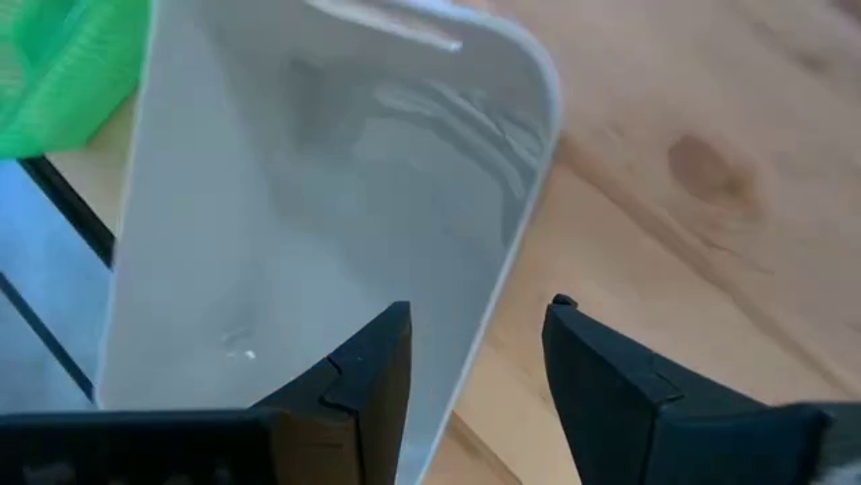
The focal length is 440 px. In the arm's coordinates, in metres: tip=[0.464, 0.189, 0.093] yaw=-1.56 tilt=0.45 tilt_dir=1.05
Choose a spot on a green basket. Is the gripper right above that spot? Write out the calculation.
Green basket: at (73, 41)
Going straight down, the gripper lands at: (541, 259)
Error right in the picture ~ -0.207 m
Error up in the picture ~ 0.099 m
Picture right, in the arm's axes = (cos(yaw), sin(yaw)) = (cos(-1.56), sin(-1.56)) = (0.011, -1.000)
Picture up, in the arm's axes = (-sin(yaw), cos(yaw)) = (1.000, 0.011)
Move = error right * picture right + error up * picture up = -0.207 * (0.011, -1.000) + 0.099 * (1.000, 0.011) = (0.097, 0.208) m
New position = tip + move = (0.464, 0.189) + (0.097, 0.208) = (0.561, 0.397) m
Length of the move = sqrt(0.097**2 + 0.208**2) = 0.230 m
Lined up (within 0.02 m)? 0.230 >= 0.02, so no
